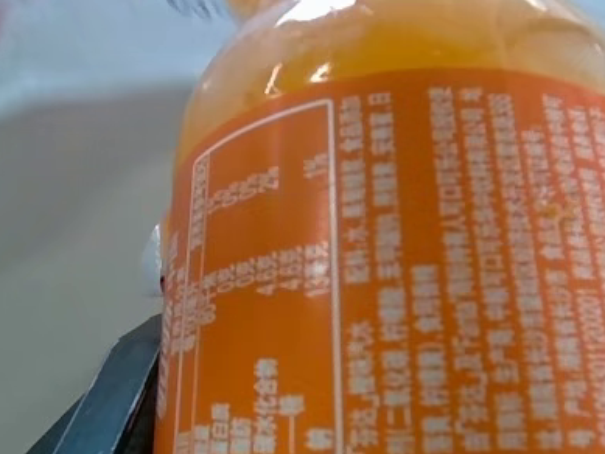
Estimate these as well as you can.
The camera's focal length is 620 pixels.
Input: please estimate depth for the spot at <72, 440>
Output: Approx. 6.6 cm.
Input: Estimate the distance between the camera and the spot at <414, 146>.
Output: Approx. 5.7 cm.
Input: What's the distance from my viewpoint to the spot at <246, 254>?
Output: Approx. 6.0 cm.
Input: Range to the spot at <274, 123>?
Output: Approx. 6.3 cm.
